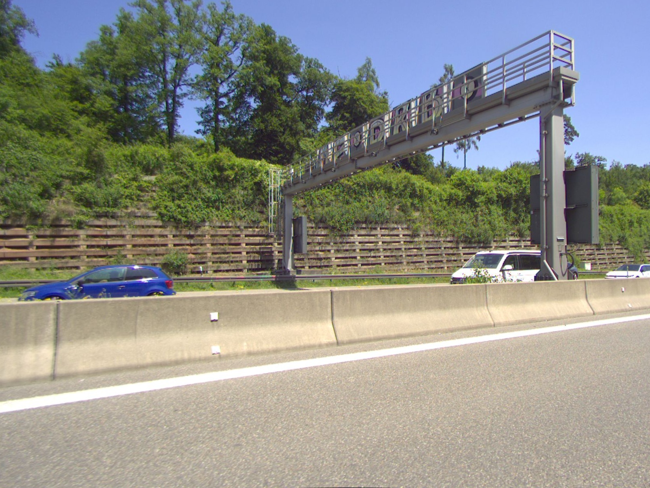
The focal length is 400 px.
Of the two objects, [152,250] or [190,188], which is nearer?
[152,250]

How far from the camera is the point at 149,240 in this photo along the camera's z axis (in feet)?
87.3

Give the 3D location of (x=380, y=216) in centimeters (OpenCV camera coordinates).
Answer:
(495, -232, 3500)

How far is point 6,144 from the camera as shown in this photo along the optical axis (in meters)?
24.5

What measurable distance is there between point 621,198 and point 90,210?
79.3m

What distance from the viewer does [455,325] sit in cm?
722

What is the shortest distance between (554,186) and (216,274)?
10.6 meters

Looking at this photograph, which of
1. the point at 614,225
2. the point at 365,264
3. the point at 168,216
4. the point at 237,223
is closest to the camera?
the point at 168,216

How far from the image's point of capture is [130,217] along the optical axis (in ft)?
86.3

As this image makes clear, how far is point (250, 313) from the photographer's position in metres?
5.67

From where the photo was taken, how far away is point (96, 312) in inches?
193

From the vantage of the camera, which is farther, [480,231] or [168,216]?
[480,231]

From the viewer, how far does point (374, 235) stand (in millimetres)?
34622

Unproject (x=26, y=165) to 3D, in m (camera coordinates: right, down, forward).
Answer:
(-17.30, -4.39, 24.56)

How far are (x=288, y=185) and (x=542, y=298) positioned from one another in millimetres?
20127

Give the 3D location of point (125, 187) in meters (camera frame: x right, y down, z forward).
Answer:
(-12.76, -3.46, 26.63)

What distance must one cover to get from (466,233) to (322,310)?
3629cm

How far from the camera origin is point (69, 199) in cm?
2502

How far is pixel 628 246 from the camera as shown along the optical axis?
176 ft

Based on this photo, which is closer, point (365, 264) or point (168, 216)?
point (168, 216)

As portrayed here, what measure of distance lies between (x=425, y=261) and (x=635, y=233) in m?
40.1

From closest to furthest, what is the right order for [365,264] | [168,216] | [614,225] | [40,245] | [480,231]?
1. [40,245]
2. [168,216]
3. [365,264]
4. [480,231]
5. [614,225]

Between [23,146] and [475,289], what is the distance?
90.5ft
